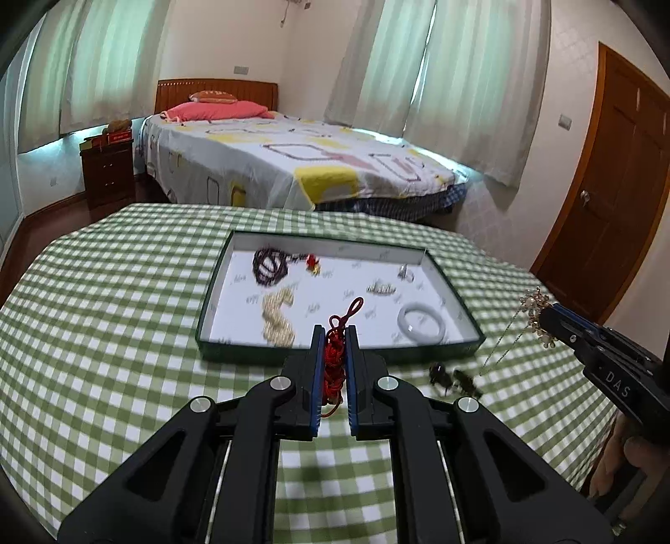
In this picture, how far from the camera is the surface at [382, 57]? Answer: Approximately 146.6 cm.
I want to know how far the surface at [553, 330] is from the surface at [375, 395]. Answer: Approximately 16.3 cm.
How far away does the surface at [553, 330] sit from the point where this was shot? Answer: Approximately 13.6 cm.
